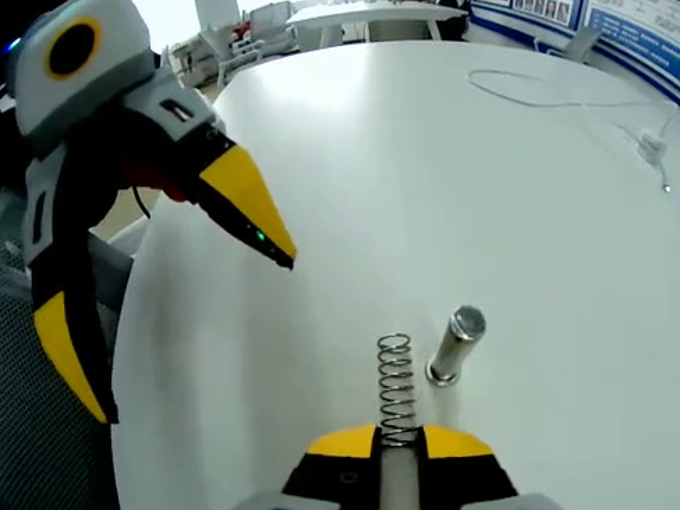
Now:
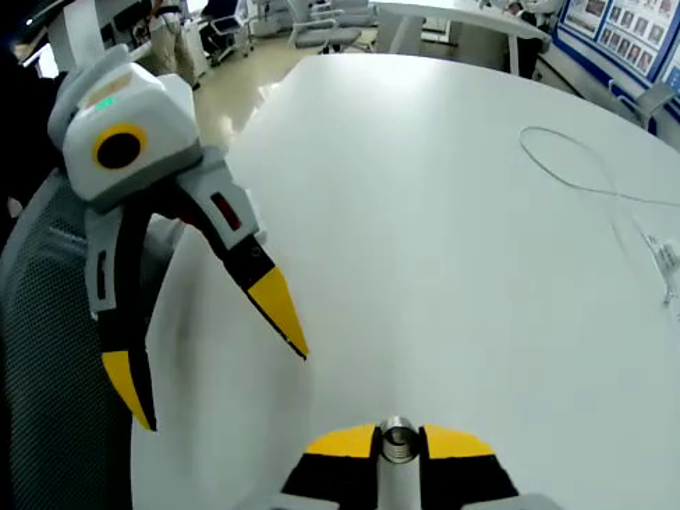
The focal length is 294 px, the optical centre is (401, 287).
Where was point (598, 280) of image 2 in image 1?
[594, 172]
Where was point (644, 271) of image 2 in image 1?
[632, 162]
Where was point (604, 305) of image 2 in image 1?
[610, 192]
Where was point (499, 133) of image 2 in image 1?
[447, 79]
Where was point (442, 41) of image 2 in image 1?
hidden
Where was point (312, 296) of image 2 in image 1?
[295, 244]
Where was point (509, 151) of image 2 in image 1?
[462, 89]
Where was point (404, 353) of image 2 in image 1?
[424, 272]
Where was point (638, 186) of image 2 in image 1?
[594, 101]
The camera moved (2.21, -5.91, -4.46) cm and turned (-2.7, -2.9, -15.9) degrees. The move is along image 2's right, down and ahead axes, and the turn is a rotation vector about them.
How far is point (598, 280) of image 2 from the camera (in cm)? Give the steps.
Same point in image 1: (594, 172)
Lens distortion: too large to triangulate
Depth by eye: about 26.1 cm
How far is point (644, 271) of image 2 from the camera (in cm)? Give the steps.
Same point in image 1: (632, 162)
Lens distortion: too large to triangulate
Depth by eye: about 27.9 cm
